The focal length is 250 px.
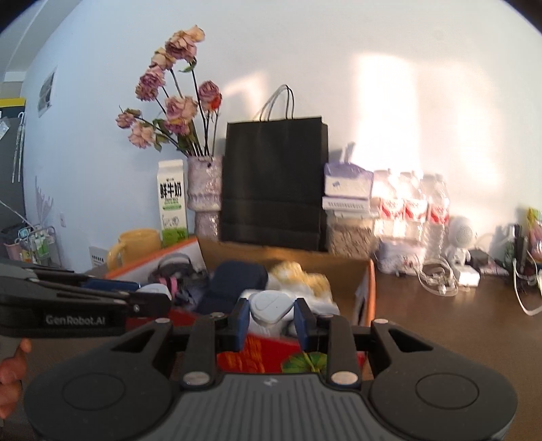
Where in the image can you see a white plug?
[271, 305]

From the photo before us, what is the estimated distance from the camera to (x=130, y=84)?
780mm

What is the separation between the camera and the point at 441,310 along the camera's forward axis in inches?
13.63

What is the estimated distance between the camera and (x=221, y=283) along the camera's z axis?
1.004 ft

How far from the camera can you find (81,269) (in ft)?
4.11

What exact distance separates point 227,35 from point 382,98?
53.5 cm

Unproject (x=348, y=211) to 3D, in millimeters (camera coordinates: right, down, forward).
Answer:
(159, -69, 508)

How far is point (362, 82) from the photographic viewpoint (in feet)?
1.73

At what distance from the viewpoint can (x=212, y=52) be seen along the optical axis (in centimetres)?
63.5

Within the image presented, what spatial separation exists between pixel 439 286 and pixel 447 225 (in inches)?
7.90

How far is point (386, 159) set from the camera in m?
0.57

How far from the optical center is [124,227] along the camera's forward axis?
3.201ft

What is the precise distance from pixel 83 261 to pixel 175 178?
1106mm

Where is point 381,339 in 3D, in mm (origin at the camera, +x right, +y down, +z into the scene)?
(36, 31, 74)

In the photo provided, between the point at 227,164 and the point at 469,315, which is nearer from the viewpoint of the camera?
the point at 469,315

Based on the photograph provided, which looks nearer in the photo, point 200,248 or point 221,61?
point 200,248

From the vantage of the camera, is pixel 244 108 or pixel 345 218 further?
pixel 244 108

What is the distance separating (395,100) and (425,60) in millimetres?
170
